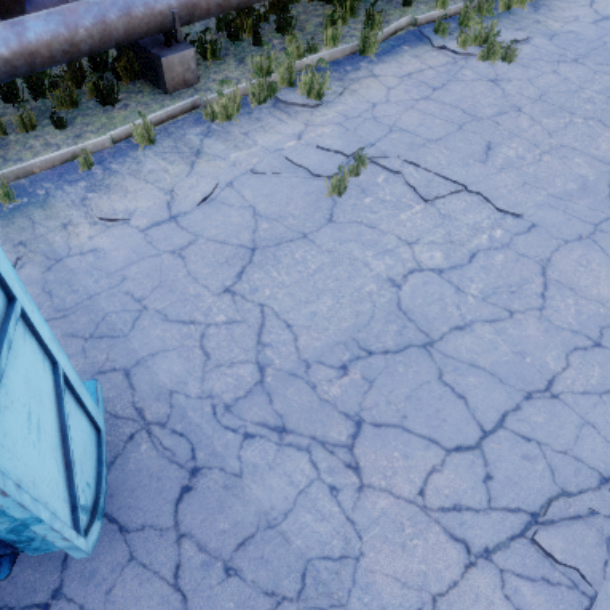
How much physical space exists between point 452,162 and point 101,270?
453 cm

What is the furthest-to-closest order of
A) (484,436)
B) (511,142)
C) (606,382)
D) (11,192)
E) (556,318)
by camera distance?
1. (511,142)
2. (11,192)
3. (556,318)
4. (606,382)
5. (484,436)

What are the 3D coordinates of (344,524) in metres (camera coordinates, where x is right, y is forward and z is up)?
(0.29, 3.61, -1.64)

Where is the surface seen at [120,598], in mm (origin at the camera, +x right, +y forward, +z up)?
(-1268, 3159, -2010)

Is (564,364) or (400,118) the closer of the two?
(564,364)

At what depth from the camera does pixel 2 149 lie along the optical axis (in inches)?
277

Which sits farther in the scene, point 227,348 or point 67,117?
point 67,117

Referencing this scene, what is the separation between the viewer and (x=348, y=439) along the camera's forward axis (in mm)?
4122

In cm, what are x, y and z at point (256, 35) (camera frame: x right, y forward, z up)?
(-90, 964, 454)

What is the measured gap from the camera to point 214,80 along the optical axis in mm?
8512

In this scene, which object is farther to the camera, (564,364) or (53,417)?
(564,364)

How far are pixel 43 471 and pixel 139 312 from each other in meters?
2.61

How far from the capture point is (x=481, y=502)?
3796mm

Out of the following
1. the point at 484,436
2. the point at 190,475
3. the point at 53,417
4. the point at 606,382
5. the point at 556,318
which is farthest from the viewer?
the point at 556,318

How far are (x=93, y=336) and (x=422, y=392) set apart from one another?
3.11m

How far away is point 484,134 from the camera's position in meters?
7.53

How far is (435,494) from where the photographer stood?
382cm

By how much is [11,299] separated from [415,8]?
10.2 m

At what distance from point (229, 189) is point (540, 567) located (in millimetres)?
5147

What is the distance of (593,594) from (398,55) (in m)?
8.38

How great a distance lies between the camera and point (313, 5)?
1069 cm

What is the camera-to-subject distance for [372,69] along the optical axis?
8859mm

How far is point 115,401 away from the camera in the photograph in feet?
14.0
